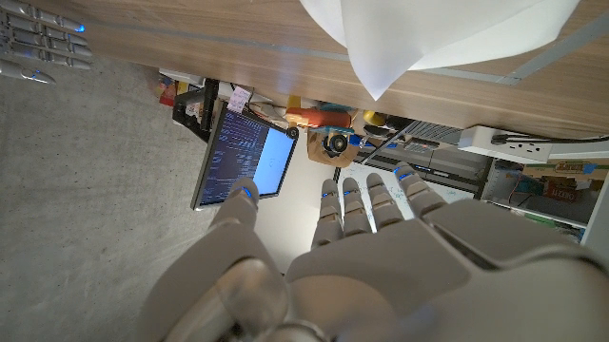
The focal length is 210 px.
Q1. Compare the depth of the spot at pixel (510, 28) and the spot at pixel (100, 273). Which is farther?
A1. spot at pixel (100, 273)

Q2. Ranking the spot at pixel (168, 259) and the napkin @ (429, 38) by distance from the camera, which comes out farther?
A2. spot at pixel (168, 259)

Q3. What distance is the spot at pixel (344, 103) from the camera at in inches?
A3. 22.4

Q4. Can you tell how far the spot at pixel (158, 110) is from the camera in inches?
A4. 44.5

Q5. camera to the spot at pixel (543, 25) distance pls
I need it in inches.
A5. 5.4

